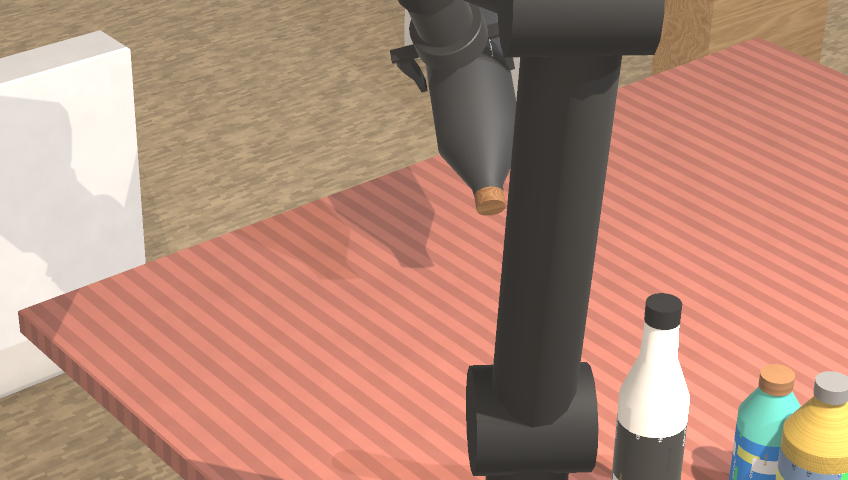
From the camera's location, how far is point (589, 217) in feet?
4.090

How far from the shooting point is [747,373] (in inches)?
70.55

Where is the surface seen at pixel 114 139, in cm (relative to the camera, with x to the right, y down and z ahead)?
(-49.1, -15.9, 283.4)

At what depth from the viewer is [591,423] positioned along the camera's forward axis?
1.387 m

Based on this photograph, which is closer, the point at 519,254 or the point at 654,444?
the point at 519,254

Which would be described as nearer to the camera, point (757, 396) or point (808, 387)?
point (757, 396)

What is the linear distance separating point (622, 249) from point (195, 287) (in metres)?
0.476

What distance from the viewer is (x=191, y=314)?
1867 millimetres

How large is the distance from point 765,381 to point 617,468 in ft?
0.485

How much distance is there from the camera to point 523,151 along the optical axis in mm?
1212

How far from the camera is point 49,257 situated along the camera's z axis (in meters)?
2.847

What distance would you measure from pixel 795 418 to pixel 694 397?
25.8 centimetres

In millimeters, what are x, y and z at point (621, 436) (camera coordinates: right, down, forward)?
(169, 168, 1525)

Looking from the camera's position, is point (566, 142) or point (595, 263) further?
point (595, 263)

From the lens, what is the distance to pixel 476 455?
1.389 metres

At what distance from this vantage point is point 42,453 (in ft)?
9.130

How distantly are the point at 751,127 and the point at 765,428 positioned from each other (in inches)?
31.12
